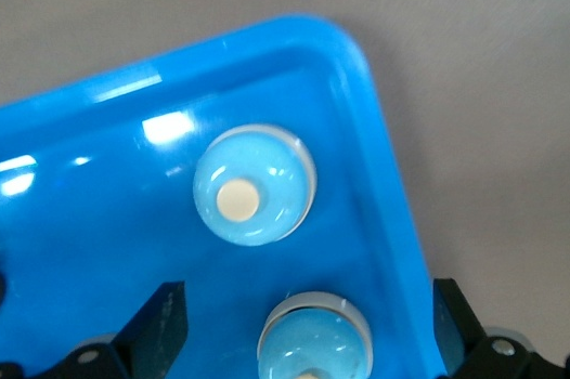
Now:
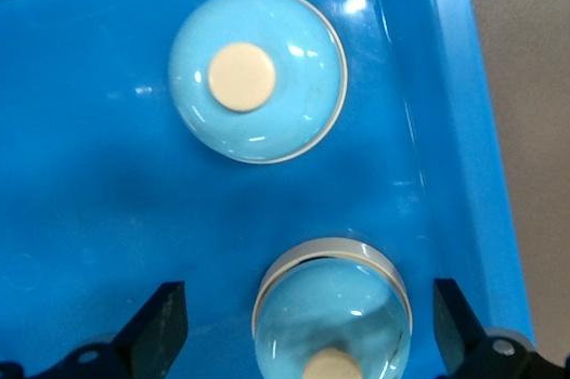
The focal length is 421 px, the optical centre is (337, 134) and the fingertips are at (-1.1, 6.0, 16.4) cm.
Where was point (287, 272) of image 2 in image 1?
[281, 317]
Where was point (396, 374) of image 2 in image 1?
out of view
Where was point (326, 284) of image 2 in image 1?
[307, 327]
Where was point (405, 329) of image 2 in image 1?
[363, 359]
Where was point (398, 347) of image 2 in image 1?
[355, 372]
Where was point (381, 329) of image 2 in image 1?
[343, 360]
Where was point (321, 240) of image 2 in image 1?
[306, 294]
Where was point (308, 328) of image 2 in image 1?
[292, 359]
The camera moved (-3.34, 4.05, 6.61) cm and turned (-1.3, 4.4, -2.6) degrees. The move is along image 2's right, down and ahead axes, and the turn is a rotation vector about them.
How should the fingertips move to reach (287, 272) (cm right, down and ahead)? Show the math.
Same point in image 1: (281, 317)
Lens distortion: small
With the camera's turn undone = (281, 317) rotated by (1.3, -4.4, 2.6) degrees = (240, 305)
Parallax in x = 240 − 287 = -47 px
Pixels from centre = 240 − 337 = -97 px
Depth = (focal length × move right − pixels from centre × move ahead) ÷ parallax = (421 × (-3.34) − (-97) × 6.61) ÷ (-47) = (-1406.14 − (-641.17)) ÷ (-47) = -764.97 ÷ (-47) = 16.3 cm
Right of the camera = (x − centre x) × depth ÷ focal length = (287 − 337) × 16.3 ÷ 421 = -1.9 cm
Down from the camera = (y − centre y) × depth ÷ focal length = (272 − 134) × 16.3 ÷ 421 = 5.3 cm
From the fingertips = (right, down, depth) − fingertips = (-1.9, 5.3, 16.3) − (-1.1, 6.0, 16.4) = (-0.8, -0.7, -0.1) cm
Would the fingertips close on that exact spot? yes
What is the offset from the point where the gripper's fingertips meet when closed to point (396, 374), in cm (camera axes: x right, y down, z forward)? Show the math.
Same point in image 1: out of view, so can't triangulate
Depth ≈ 14.6 cm
Right of the camera = (x − centre x) × depth ÷ focal length = (396 − 337) × 14.6 ÷ 421 = 2.0 cm
Down from the camera = (y − centre y) × depth ÷ focal length = (374 − 134) × 14.6 ÷ 421 = 8.3 cm
From the fingertips = (right, down, depth) − fingertips = (2.0, 8.3, 14.6) − (-1.1, 6.0, 16.4) = (3.1, 2.3, -1.8) cm
Would the fingertips close on that exact spot? no
